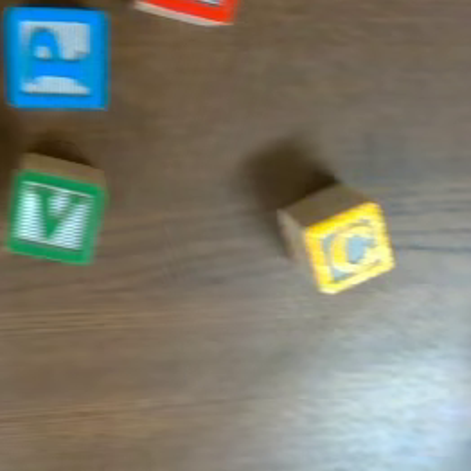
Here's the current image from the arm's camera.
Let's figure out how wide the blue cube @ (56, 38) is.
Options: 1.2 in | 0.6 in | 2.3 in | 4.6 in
1.2 in
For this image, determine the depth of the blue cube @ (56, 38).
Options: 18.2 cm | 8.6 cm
18.2 cm
